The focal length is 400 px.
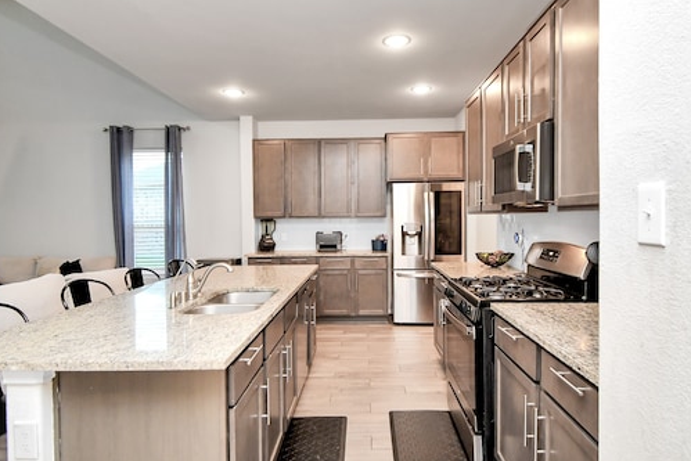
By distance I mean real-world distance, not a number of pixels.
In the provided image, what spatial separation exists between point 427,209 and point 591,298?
117 inches

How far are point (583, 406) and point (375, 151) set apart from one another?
4.40 metres

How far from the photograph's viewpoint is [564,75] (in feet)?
5.67

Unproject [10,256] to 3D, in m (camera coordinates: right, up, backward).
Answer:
(-4.66, -0.36, -5.84)

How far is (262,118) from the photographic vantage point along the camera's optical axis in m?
5.44

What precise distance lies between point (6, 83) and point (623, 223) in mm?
7562

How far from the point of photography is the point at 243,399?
1.59 metres

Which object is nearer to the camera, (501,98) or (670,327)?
(670,327)

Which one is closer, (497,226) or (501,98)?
(501,98)

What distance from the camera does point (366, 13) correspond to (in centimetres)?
256

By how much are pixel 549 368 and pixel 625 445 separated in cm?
55

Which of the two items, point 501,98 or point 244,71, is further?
point 244,71

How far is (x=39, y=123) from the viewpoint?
229 inches

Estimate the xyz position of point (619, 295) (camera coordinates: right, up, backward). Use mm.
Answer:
(612, -144, -882)

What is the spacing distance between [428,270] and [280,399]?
9.93 ft

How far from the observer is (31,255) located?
590 cm

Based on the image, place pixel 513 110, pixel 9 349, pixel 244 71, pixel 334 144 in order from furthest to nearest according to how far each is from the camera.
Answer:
pixel 334 144, pixel 244 71, pixel 513 110, pixel 9 349

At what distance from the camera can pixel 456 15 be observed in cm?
260

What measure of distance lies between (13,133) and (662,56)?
24.4 feet

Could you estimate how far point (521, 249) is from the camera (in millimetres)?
3342

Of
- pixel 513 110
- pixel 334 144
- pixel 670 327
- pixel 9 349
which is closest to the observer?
pixel 670 327

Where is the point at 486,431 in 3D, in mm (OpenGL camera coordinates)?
(724, -1019, -2068)

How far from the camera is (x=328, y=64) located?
3453 mm
